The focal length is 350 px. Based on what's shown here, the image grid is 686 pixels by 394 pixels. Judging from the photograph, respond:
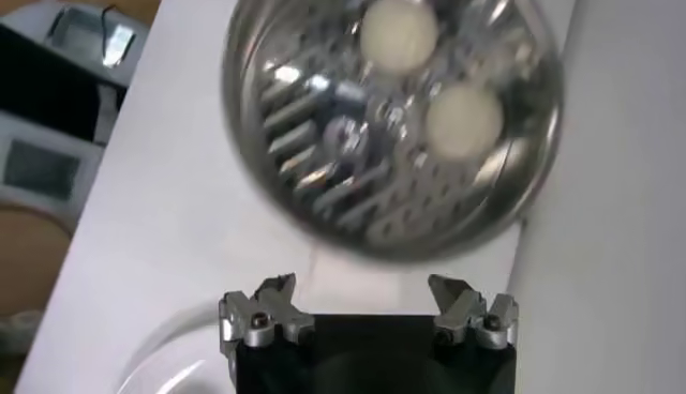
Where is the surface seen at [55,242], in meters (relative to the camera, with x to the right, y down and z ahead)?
(-0.819, 0.123, 0.976)

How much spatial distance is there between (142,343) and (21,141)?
31.44 inches

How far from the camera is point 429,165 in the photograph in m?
0.369

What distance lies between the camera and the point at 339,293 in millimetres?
488

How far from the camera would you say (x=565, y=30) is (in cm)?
56.8

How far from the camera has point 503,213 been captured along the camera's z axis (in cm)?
32.6

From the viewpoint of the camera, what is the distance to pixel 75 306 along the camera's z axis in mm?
441

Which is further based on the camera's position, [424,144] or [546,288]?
[546,288]

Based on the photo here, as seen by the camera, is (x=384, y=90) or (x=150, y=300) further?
(x=150, y=300)

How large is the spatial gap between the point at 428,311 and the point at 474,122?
28.7 centimetres

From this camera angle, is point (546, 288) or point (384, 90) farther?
point (546, 288)

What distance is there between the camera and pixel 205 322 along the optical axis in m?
0.461

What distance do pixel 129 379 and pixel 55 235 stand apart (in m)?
0.791

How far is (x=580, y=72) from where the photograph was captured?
1.724ft

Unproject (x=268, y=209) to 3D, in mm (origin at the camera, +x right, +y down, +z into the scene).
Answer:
(-107, 15, 481)

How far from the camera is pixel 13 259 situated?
0.972 meters

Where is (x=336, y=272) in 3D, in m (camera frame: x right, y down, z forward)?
(-0.015, 0.103, 0.489)

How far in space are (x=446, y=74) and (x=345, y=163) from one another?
0.465ft

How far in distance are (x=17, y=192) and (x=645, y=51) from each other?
131.6cm

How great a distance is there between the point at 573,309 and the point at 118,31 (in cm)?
125.5

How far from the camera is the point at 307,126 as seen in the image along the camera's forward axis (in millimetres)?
359
